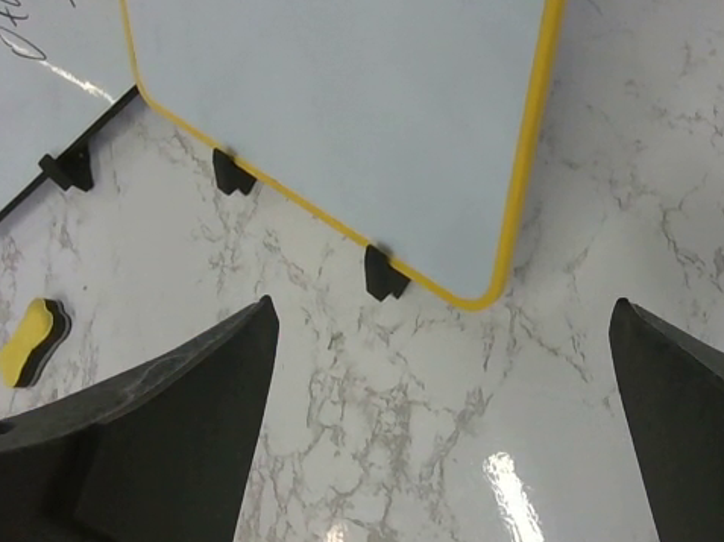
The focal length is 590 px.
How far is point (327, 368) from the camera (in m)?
0.35
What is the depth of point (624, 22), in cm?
31.3
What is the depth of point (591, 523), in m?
0.27
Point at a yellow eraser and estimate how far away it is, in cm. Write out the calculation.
Position in the image: (46, 324)
Opposite edges: (6, 385), (60, 302)
Span in the image = sqrt((60 - 6)^2 + (385 - 302)^2) = 99 px
Actual span ≈ 7.6 cm
Distance from the camera = focal length * actual span / span in the image = 590 * 7.6 / 99 = 45.3 cm
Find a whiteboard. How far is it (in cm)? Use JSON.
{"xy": [336, 25], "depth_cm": 27.8}
